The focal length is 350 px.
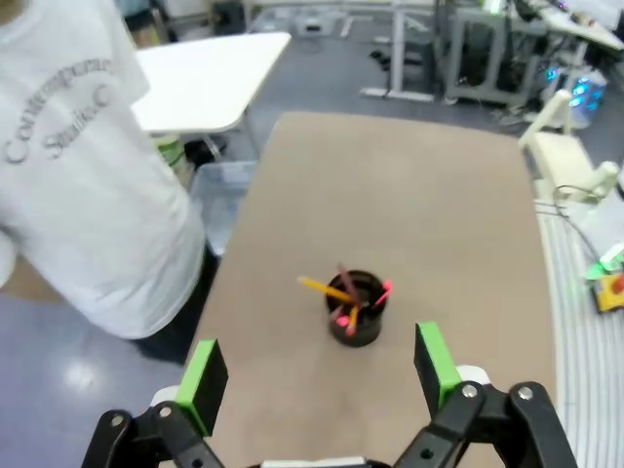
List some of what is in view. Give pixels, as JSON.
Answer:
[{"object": "black wire-mesh pen holder", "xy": [355, 310]}]

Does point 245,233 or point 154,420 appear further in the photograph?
point 245,233

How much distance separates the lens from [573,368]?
564 mm

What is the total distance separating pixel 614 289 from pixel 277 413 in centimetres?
74.1

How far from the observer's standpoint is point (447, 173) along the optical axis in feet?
2.31

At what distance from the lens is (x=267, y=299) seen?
58.0 cm

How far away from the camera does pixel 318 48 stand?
10.111 ft

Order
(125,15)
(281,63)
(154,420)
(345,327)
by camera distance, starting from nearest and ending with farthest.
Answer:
(154,420), (345,327), (125,15), (281,63)

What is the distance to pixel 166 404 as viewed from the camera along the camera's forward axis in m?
0.10

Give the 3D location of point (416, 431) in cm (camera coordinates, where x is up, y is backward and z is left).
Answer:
(-27.3, -44.1, -14.9)

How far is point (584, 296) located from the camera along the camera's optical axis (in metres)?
0.65

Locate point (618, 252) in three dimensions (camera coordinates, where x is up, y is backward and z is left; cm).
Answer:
(-2.8, -61.7, -73.0)

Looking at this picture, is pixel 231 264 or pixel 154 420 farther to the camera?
pixel 231 264

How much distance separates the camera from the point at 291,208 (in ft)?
2.24

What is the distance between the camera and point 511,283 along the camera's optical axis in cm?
55.2

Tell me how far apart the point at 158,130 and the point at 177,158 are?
0.95 metres

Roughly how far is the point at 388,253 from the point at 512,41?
7.627ft

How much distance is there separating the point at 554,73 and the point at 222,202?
2496 millimetres
